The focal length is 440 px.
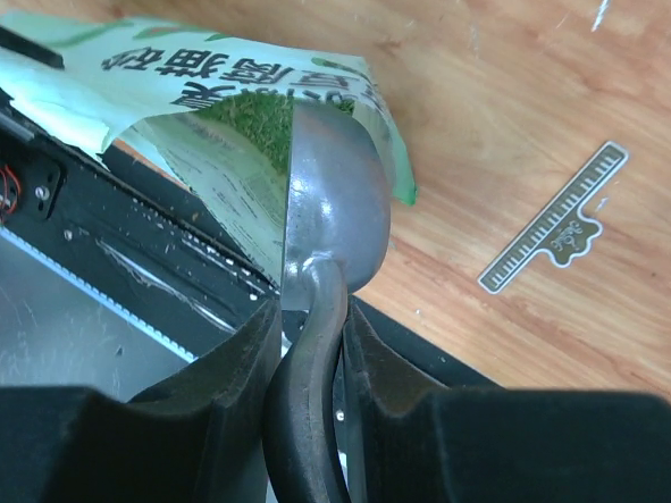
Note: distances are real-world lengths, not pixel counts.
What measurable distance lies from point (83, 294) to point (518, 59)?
1.622 feet

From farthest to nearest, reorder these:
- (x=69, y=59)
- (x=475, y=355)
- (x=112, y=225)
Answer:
1. (x=112, y=225)
2. (x=475, y=355)
3. (x=69, y=59)

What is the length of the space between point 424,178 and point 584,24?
0.536 feet

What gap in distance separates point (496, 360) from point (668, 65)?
0.267 metres

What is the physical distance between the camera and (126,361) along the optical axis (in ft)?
1.628

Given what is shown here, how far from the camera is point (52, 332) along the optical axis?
1.682 ft

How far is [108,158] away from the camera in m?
0.459

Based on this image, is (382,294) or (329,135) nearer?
(329,135)

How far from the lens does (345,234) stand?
0.496 feet

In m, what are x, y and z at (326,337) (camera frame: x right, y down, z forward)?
(-0.002, 0.023, 0.115)

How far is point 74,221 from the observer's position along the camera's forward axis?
1.553ft

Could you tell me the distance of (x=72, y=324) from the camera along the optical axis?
504 millimetres

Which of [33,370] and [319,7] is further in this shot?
[33,370]

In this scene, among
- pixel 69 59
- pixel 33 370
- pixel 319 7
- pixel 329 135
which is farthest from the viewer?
pixel 33 370

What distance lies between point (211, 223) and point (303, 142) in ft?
1.058

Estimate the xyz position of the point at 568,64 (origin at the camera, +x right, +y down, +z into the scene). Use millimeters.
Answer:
(180, -145, 341)

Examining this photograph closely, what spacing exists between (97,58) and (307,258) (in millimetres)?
147

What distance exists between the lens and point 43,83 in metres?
0.159

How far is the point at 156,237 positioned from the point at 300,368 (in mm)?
397

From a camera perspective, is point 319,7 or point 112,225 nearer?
point 319,7

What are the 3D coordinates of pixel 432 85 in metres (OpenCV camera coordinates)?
(0.080, -0.137, 0.367)

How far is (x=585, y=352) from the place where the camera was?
0.381m

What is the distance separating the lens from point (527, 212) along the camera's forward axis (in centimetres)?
37.0
